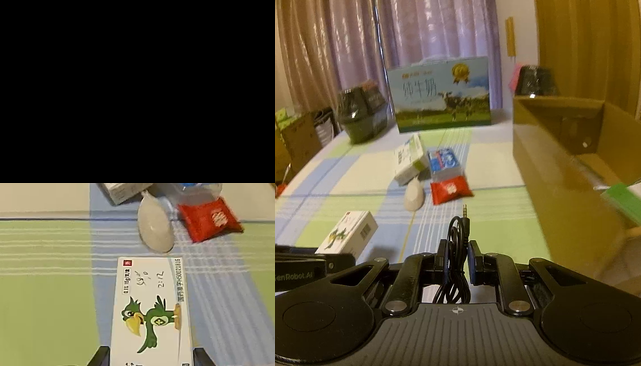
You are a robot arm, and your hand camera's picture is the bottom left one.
The span of the red packet at (210,220) from edge to edge is 37 mm.
Measured from the camera, the red packet at (210,220) is 319 mm away.
From the lens, the white mouse at (155,226) is about 298 mm away.
